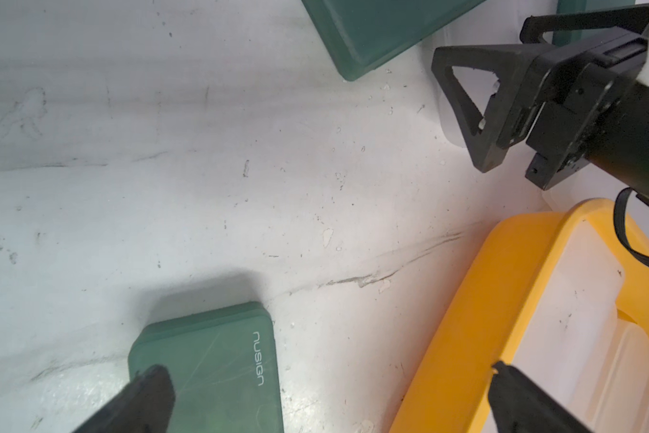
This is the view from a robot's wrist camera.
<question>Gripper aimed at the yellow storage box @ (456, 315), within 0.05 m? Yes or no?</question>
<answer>no</answer>
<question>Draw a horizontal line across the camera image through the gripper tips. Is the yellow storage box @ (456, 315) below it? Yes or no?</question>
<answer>no</answer>
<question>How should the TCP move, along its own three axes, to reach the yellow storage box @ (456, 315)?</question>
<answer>right 0.084 m / down 0.082 m / forward 0.107 m</answer>
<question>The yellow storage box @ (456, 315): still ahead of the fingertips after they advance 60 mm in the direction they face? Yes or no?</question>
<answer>yes</answer>
